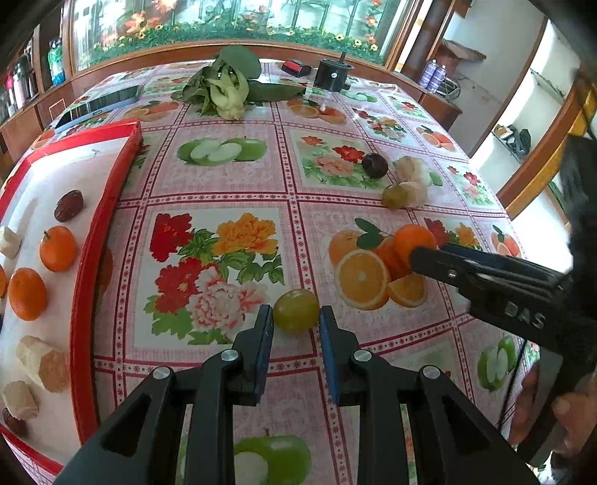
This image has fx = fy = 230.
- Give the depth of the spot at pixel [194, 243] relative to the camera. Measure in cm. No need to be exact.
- Close to 14 centimeters.
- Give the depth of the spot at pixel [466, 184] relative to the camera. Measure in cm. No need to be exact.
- Close to 28 centimeters.
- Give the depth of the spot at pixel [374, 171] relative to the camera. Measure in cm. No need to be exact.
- Close to 21 centimeters.
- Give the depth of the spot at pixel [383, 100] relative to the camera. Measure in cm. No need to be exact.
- Close to 38 centimeters.
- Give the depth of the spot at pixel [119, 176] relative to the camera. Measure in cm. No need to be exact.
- Close to 14 centimeters.
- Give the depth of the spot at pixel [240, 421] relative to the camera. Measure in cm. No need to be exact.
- Close to 9 centimeters.
